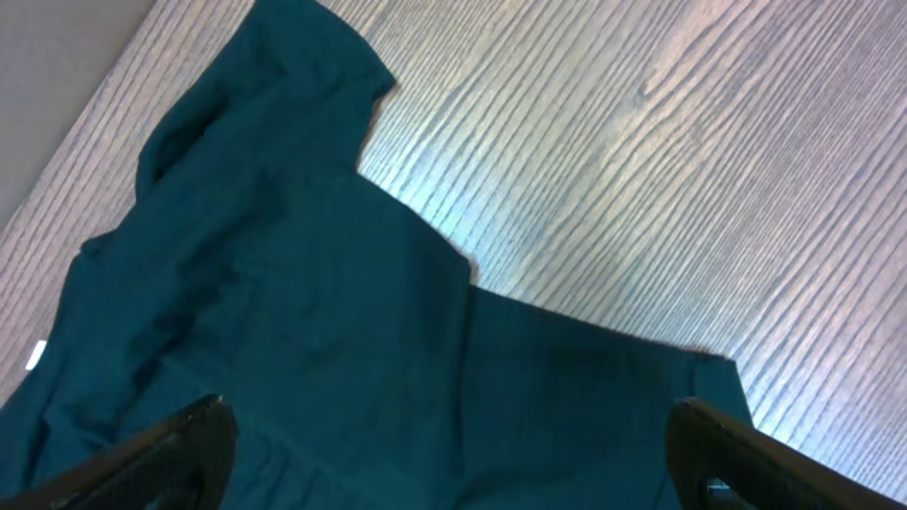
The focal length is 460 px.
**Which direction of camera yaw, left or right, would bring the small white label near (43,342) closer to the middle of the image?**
left

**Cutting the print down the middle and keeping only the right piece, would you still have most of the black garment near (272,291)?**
no

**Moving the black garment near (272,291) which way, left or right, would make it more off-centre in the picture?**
left

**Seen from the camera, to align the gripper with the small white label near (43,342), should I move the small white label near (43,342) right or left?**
right

